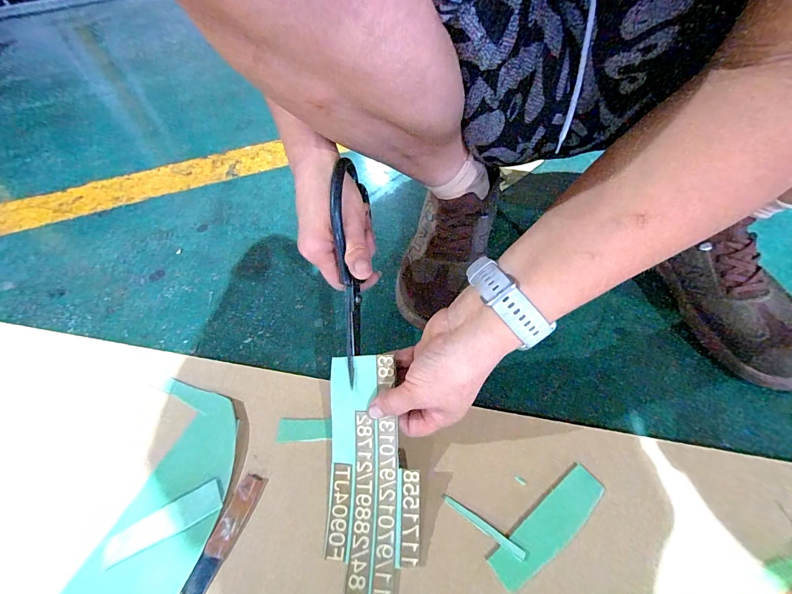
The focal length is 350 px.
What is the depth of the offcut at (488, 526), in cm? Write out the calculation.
Opposite edges: (444, 495), (525, 558)
Actual size: about 8.0 cm
Size in pixels = sqrt((525 - 444)^2 + (558 - 495)^2) = 103 px
Distance = focal length * actual size / size in pixels = 350 * 8.0 / 103 = 27.2 cm
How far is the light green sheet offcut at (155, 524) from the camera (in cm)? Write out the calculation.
Opposite edges: (102, 559), (220, 493)
Actual size: about 11.0 cm
Size in pixels = sqrt((220 - 102)^2 + (559 - 493)^2) = 135 px
Distance = focal length * actual size / size in pixels = 350 * 11.0 / 135 = 28.5 cm
